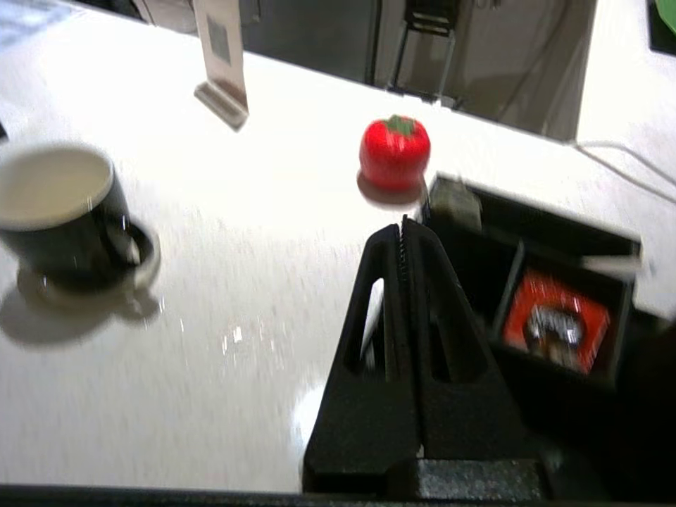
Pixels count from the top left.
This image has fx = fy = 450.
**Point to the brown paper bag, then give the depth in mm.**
I can't answer that: there isn't a brown paper bag in the photo.

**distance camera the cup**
338 mm

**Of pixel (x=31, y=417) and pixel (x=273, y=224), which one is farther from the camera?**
pixel (x=273, y=224)

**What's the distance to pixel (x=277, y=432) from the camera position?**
296 mm

